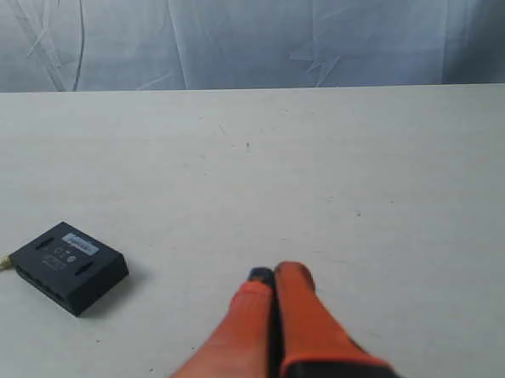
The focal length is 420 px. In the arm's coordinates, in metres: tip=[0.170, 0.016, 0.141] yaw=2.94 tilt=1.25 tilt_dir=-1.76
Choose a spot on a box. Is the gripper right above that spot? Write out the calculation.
Box: pixel (70, 266)
Going straight down, the gripper lands: below the picture
Error right in the picture ~ -0.163 m
Error up in the picture ~ 0.152 m
Picture right, in the arm's axes = (cos(yaw), sin(yaw)) = (cos(2.94), sin(2.94)) = (-0.980, 0.200)
Picture up, in the arm's axes = (-sin(yaw), cos(yaw)) = (-0.200, -0.980)
Move = error right * picture right + error up * picture up = -0.163 * (-0.980, 0.200) + 0.152 * (-0.200, -0.980) = (0.129, -0.182) m
New position = tip + move = (0.170, 0.016) + (0.129, -0.182) = (0.299, -0.166) m
Distance to move = sqrt(0.129**2 + (-0.182)**2) = 0.223 m
Lined up (within 0.02 m)? 0.223 >= 0.02, so no
